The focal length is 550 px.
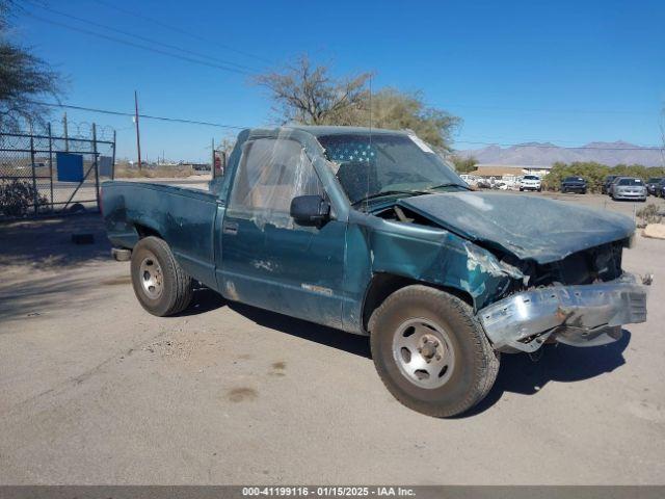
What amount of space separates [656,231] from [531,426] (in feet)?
38.6

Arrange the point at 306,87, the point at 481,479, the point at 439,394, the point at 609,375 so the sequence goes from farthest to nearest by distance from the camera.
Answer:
the point at 306,87 → the point at 609,375 → the point at 439,394 → the point at 481,479

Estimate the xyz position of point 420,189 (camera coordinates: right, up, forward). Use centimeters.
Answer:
(74, 50, 465)

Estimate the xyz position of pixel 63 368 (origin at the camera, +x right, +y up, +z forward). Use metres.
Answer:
(-2.15, -0.95, 4.42)

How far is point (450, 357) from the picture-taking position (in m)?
3.55

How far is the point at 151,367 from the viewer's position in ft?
14.7

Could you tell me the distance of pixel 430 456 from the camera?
10.6 ft

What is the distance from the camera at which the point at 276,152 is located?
186 inches

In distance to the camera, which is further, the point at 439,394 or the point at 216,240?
the point at 216,240

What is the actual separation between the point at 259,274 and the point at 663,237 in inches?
471

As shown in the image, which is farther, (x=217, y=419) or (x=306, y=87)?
(x=306, y=87)

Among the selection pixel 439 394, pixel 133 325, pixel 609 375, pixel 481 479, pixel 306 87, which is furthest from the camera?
pixel 306 87

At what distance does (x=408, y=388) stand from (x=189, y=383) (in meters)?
1.66

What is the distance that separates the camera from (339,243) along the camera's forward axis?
4.03m

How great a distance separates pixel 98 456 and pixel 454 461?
2.05 m

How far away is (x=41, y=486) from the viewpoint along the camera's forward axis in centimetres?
288

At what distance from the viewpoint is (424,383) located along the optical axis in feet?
12.1

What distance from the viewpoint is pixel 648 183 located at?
149ft

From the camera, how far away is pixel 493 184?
56844 mm

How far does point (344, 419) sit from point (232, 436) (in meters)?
0.74

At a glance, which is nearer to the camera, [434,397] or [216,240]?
[434,397]

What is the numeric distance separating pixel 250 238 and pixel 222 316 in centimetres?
154

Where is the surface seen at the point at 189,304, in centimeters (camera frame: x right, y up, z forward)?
(-155, -59, 598)
